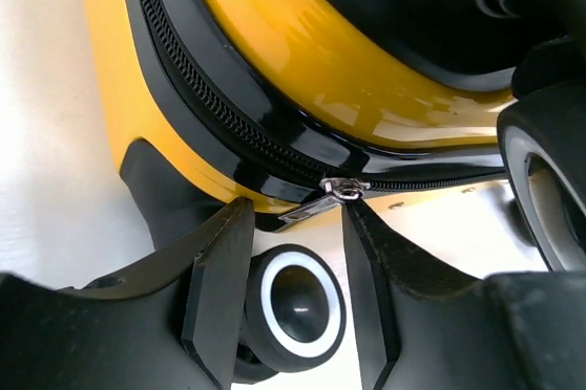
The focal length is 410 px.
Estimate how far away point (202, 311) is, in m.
0.080
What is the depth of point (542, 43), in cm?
8.8
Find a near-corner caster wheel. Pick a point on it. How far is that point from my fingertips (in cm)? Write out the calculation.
Where the fingertips would meet: pixel (295, 202), depth ≈ 14.9 cm
Near-corner caster wheel: pixel (293, 324), depth ≈ 18.1 cm
Forward = object depth - fingertip depth = 18.1 - 14.9 = 3.2 cm
Right of the fingertips ≈ -0.2 cm
Down from the fingertips ≈ 5.8 cm
Total distance = √(forward² + right² + down²) = √(3.2² + (-0.2)² + 5.8²) = 6.6 cm
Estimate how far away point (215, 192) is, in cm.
15.7
